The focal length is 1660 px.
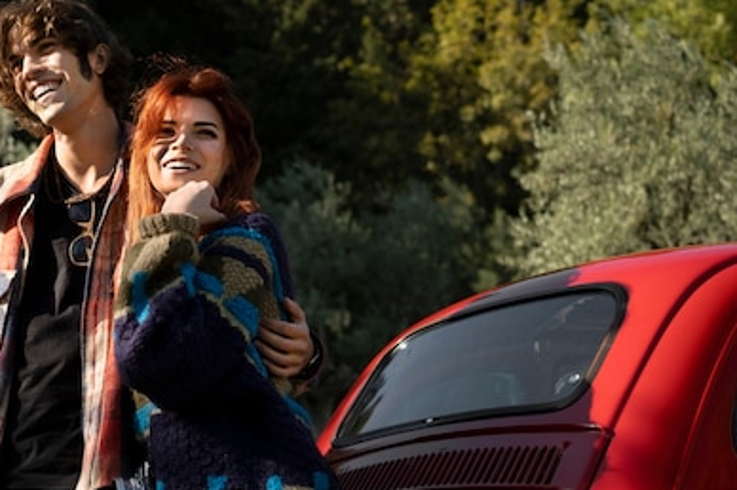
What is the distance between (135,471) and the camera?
326 centimetres

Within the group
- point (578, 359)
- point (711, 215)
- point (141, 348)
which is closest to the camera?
point (141, 348)

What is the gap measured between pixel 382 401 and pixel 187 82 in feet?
4.25

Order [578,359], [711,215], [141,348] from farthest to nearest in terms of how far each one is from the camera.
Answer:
[711,215]
[578,359]
[141,348]

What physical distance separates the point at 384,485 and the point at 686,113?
1169 inches

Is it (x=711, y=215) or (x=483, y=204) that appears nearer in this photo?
(x=711, y=215)

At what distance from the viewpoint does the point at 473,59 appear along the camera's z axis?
162ft

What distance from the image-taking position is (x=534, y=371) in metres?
3.73

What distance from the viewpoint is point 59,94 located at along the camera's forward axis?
3482 mm

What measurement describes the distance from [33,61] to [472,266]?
121 ft

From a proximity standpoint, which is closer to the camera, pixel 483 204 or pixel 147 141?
pixel 147 141

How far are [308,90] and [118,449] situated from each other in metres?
43.9

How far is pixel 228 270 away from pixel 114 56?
71cm

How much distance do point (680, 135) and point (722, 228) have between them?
198cm

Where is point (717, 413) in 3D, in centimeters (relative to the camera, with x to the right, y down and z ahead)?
(71, 34, 335)

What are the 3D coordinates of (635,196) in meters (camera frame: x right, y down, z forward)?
(5.06, -0.92, 31.40)

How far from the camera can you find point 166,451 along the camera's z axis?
10.0 feet

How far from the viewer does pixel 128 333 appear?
299 centimetres

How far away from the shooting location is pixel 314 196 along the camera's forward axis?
43.1 metres

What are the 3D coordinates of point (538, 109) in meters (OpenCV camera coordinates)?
(4.71, -3.76, 45.91)

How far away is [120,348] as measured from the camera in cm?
300

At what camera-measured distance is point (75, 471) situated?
129 inches

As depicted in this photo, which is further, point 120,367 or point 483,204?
point 483,204
